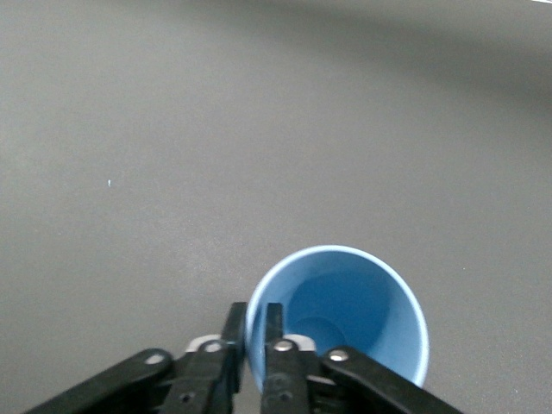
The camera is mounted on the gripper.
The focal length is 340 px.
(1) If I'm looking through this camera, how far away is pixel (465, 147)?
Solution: Looks like 32.4 cm.
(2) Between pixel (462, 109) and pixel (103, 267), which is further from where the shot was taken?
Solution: Probably pixel (462, 109).
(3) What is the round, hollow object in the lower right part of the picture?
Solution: A light blue cup
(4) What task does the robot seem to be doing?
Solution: It seems to be gripping a cup by its rim, either to pick it up or to put it down.
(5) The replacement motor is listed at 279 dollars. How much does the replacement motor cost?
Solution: The replacement motor costs 279 dollars.
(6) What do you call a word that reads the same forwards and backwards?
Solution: A word that reads the same in both directions is called a palindrome.
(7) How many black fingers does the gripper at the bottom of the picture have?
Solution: Two
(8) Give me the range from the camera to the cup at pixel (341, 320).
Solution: It's roughly 21.5 cm from the lens.
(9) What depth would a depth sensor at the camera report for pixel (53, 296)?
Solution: That's 27.7 cm.
